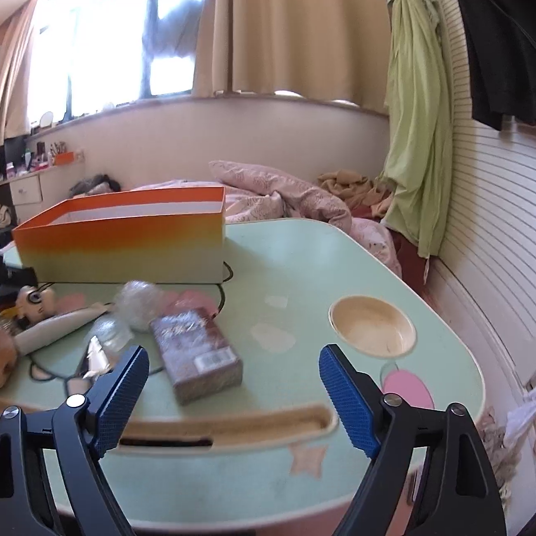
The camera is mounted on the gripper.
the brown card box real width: 38 mm
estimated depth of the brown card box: 131 mm
